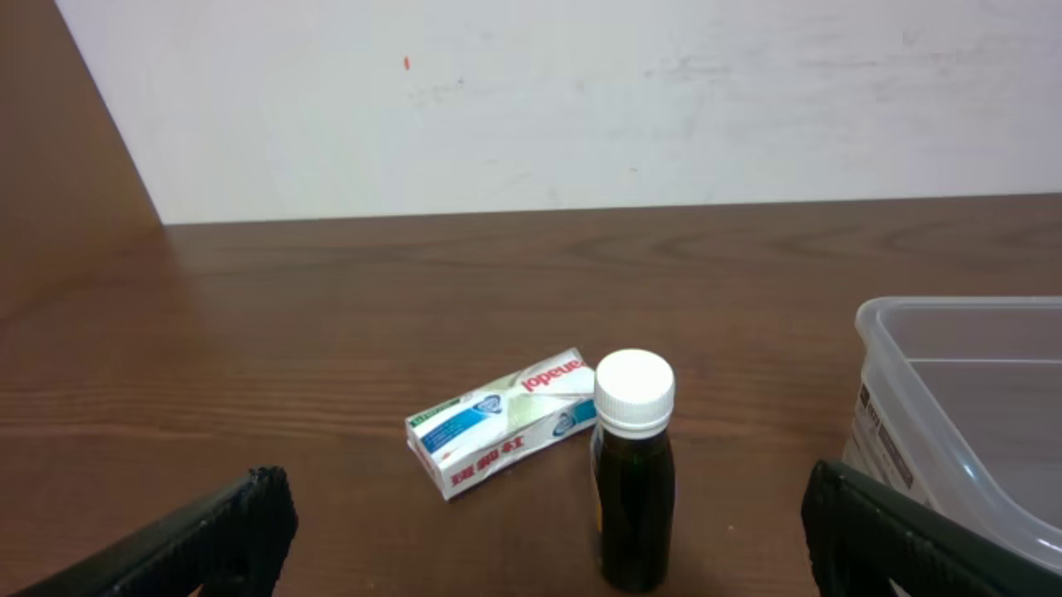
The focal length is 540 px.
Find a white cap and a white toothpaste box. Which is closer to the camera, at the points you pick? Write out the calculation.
White cap: pixel (636, 378), depth ≈ 19.8 cm
White toothpaste box: pixel (488, 428), depth ≈ 29.2 cm
Depths: 19.8 < 29.2
Closer: white cap
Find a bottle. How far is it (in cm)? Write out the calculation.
Pixel: (633, 465)
Opposite edges: (591, 470), (674, 470)
Size in the image = 674 − 591 = 83 px
Real size ≈ 3.3 cm
Distance = focal length × real size ÷ size in the image = 540 × 3.3 ÷ 83 = 21.5 cm
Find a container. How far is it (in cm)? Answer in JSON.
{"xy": [956, 345], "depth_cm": 25.1}
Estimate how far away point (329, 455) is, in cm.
32.8
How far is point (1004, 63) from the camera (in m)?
0.50
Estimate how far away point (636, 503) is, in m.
0.21
